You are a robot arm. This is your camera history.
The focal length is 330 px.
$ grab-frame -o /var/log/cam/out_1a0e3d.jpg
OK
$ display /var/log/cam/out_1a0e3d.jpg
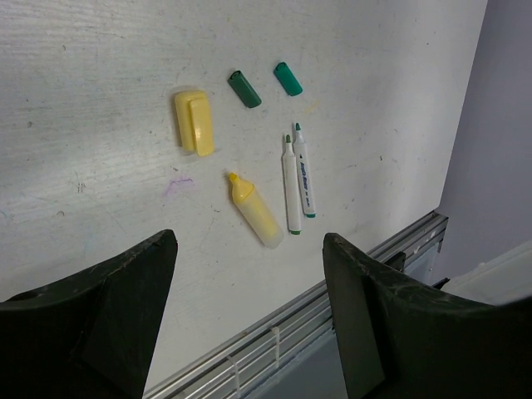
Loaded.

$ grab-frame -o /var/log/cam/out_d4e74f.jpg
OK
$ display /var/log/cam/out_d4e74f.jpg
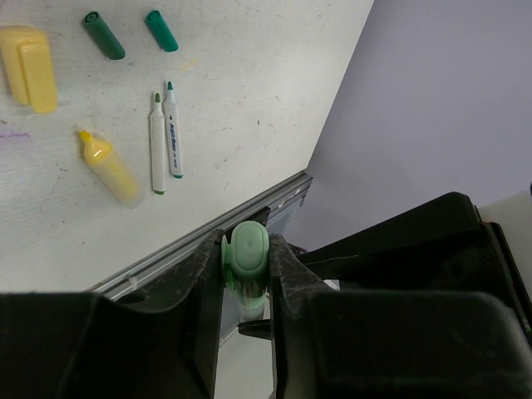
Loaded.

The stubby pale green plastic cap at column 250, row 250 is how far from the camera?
about 0.124m
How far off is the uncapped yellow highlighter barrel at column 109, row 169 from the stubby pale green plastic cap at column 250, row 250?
about 0.194m
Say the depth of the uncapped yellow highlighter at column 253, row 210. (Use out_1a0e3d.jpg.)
about 0.298m
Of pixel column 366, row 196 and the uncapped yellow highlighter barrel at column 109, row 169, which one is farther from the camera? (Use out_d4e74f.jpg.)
pixel column 366, row 196
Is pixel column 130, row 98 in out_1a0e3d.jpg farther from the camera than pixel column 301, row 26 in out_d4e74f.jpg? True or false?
false
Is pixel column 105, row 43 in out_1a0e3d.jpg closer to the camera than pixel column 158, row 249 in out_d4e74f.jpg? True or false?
true
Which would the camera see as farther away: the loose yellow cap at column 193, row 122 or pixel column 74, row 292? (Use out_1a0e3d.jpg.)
the loose yellow cap at column 193, row 122
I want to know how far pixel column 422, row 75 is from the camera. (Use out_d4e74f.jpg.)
about 0.601m
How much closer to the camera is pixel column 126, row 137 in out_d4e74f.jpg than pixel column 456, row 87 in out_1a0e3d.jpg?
0.268m
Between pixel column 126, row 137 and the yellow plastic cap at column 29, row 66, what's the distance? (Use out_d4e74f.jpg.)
about 0.107m
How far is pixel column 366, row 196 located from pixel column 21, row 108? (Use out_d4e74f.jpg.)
about 0.681m
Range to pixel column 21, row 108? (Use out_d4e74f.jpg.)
about 0.204m
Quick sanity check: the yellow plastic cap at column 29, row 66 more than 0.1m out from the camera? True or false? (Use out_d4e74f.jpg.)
true
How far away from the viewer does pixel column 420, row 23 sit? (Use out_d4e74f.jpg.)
about 0.571m
